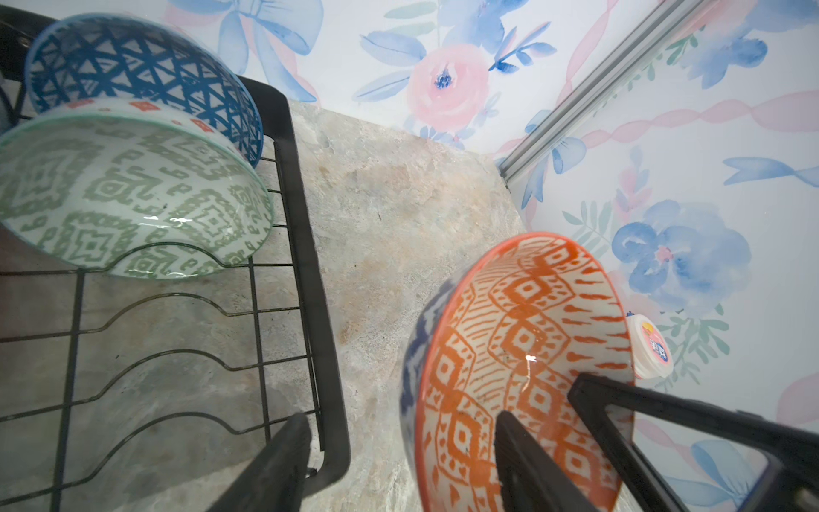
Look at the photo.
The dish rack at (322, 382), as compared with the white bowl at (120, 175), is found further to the right in the image.
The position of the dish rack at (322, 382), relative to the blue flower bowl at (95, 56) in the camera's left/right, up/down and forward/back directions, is 14.1 centimetres right, 19.7 centimetres down and 0.9 centimetres forward.
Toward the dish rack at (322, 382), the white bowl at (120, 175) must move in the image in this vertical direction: down.
